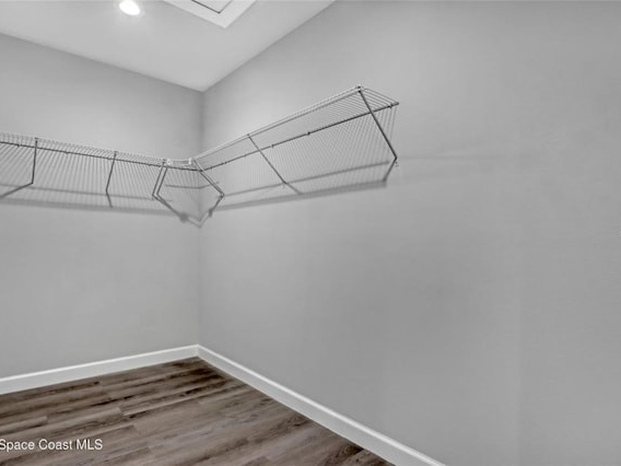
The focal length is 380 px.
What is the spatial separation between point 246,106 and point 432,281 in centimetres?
193

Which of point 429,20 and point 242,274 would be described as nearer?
point 429,20

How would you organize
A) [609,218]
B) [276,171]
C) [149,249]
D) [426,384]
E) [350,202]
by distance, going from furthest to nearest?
[149,249] → [276,171] → [350,202] → [426,384] → [609,218]

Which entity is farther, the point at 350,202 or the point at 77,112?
the point at 77,112

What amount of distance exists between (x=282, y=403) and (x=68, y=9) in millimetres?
2707

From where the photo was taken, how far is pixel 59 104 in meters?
2.67

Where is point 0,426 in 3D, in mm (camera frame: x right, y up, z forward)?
(-1662, -1034, 1994)

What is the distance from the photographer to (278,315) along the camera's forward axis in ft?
7.98

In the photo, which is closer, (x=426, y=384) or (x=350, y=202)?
(x=426, y=384)

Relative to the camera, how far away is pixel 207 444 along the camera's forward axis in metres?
1.86

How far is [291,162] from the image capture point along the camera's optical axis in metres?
2.37

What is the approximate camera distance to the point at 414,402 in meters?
1.68

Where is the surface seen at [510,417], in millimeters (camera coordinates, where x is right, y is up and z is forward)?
(720, -666, 1378)

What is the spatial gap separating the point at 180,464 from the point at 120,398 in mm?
925

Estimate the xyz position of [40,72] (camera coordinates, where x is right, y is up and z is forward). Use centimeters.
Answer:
(-188, 112, 260)

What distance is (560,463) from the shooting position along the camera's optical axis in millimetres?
1260

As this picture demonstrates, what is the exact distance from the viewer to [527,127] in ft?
4.47

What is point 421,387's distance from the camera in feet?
5.44

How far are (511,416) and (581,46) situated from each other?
1.29 metres

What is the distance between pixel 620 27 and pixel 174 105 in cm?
300

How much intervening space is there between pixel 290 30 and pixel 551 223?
1.93 metres

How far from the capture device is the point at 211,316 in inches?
123

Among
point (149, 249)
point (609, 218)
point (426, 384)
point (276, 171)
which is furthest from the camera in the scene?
point (149, 249)
